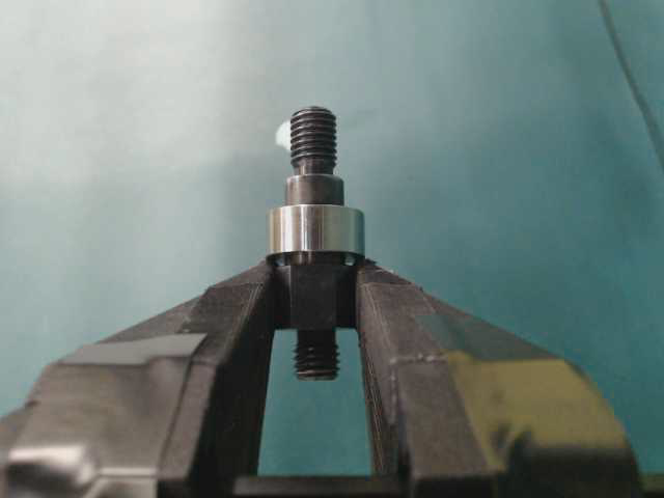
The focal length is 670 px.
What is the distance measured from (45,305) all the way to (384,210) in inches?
5.15

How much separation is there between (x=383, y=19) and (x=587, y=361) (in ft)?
0.533

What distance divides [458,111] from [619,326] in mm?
101

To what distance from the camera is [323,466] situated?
0.226m

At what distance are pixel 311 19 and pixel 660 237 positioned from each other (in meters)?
0.166

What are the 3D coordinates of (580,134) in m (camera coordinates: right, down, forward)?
(0.096, -0.047, 0.256)

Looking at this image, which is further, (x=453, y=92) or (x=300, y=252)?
(x=453, y=92)

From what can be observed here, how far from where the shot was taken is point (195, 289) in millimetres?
248

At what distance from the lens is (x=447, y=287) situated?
0.238 metres

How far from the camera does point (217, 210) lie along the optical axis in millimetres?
259

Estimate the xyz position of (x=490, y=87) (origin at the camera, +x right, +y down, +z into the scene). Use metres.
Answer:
(0.065, -0.068, 0.268)

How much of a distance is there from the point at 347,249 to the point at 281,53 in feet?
0.527

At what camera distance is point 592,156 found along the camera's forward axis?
25.3 cm

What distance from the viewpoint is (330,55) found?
0.282 metres

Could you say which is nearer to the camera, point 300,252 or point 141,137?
point 300,252

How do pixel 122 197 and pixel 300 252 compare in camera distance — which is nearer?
pixel 300 252

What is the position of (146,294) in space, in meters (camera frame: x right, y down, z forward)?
(-0.067, 0.013, 0.249)

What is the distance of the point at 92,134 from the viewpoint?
27.9 centimetres

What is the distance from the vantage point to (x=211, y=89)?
282 millimetres

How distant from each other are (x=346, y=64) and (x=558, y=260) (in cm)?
11.7

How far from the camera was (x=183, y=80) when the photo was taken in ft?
0.937
